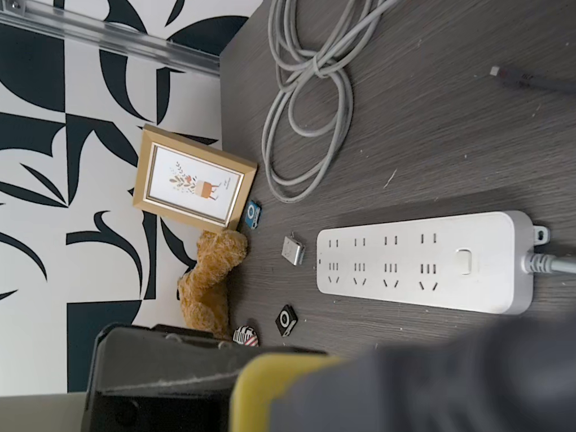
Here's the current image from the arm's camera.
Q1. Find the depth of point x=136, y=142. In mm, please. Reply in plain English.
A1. Looks like 769 millimeters.

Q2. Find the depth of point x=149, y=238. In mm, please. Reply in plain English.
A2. Looks like 754 millimeters.

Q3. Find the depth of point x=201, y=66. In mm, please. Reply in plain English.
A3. Looks like 845 millimeters.

